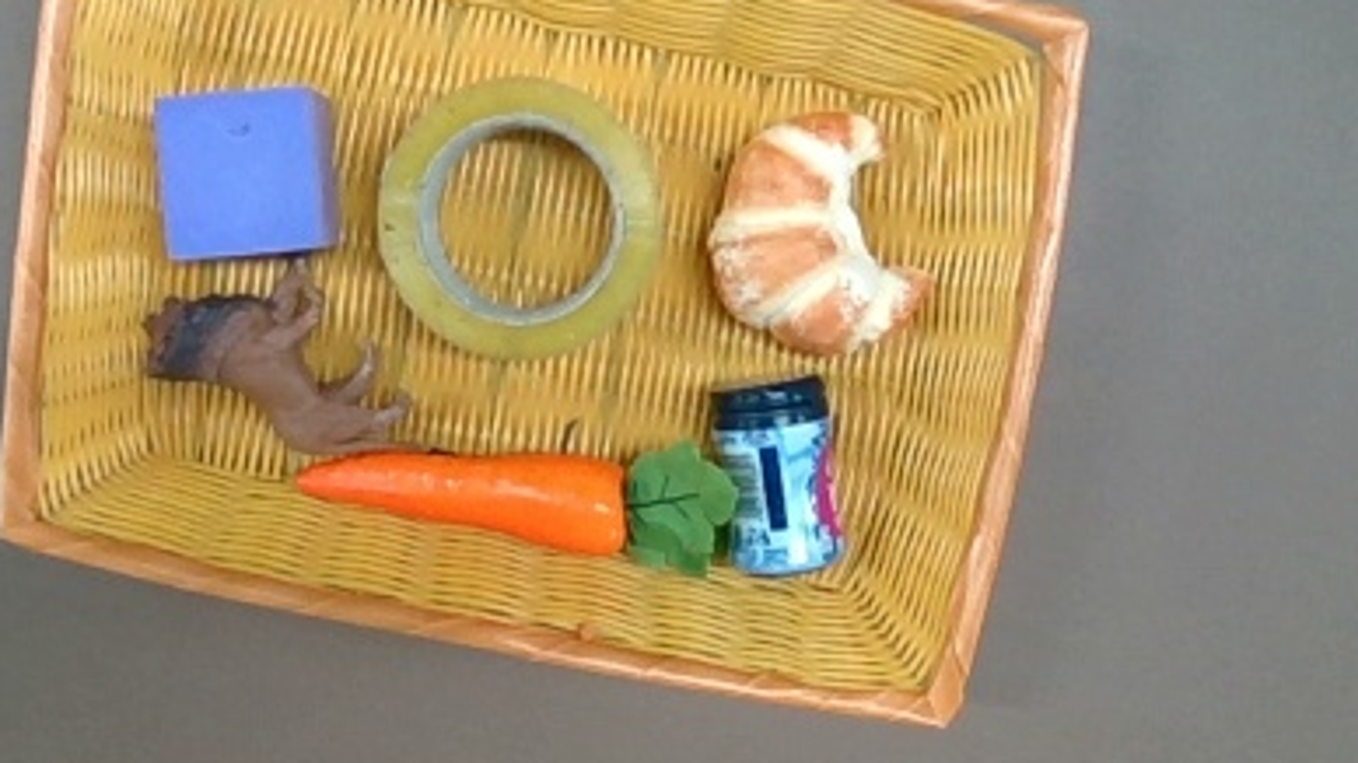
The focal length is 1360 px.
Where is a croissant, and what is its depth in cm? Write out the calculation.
Pixel: (799, 274)
Edge pixels: (768, 131), (850, 351)
Apparent span = √((850 − 768)² + (351 − 131)²) = 235 px
True span ≈ 9.4 cm
Depth = focal length × true span / apparent span = 1360 × 9.4 / 235 = 54.4 cm
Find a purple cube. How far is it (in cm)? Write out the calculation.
Pixel: (246, 166)
Edge pixels: (164, 178), (335, 167)
Apparent span = √((335 − 164)² + (178 − 167)²) = 171 px
True span ≈ 6.4 cm
Depth = focal length × true span / apparent span = 1360 × 6.4 / 171 = 50.9 cm
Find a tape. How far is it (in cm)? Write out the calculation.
Pixel: (481, 113)
Edge pixels: (379, 218), (659, 218)
Apparent span = 659 − 379 = 280 px
True span ≈ 11.0 cm
Depth = focal length × true span / apparent span = 1360 × 11.0 / 280 = 53.4 cm
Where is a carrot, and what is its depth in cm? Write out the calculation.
Pixel: (558, 502)
Edge pixels: (304, 465), (623, 511)
Apparent span = √((623 − 304)² + (511 − 465)²) = 322 px
True span ≈ 13.8 cm
Depth = focal length × true span / apparent span = 1360 × 13.8 / 322 = 58.3 cm
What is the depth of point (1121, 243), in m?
0.584
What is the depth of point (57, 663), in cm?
60.1
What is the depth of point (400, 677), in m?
0.603
